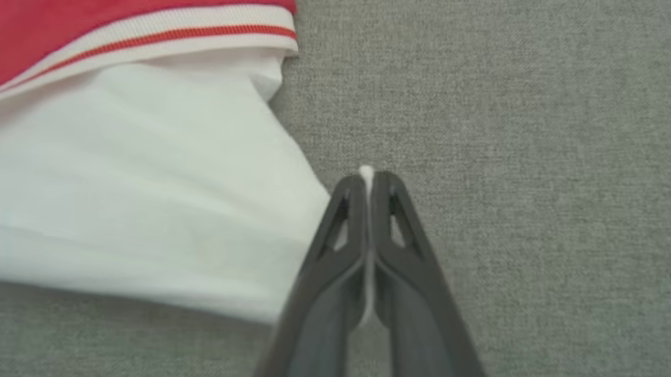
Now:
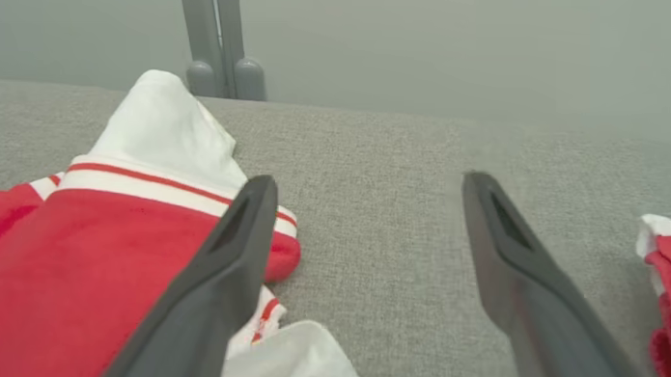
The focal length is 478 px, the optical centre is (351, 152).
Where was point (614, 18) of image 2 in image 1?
out of view
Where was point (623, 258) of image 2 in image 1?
out of view
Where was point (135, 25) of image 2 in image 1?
out of view
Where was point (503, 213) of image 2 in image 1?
on the gripper
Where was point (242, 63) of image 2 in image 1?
out of view
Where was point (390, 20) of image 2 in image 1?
out of view
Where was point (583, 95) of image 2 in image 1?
out of view
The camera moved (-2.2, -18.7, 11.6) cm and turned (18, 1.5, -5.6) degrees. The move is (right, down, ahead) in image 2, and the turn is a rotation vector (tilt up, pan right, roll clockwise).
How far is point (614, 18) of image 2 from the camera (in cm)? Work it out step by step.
In image 1: out of view, so can't triangulate
Depth ≈ 57.7 cm
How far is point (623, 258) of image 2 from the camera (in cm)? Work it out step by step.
In image 1: out of view, so can't triangulate
Depth ≈ 24.0 cm
